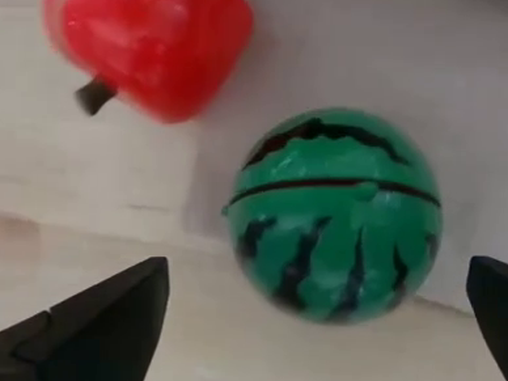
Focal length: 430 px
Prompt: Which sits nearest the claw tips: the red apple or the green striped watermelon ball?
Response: green striped watermelon ball

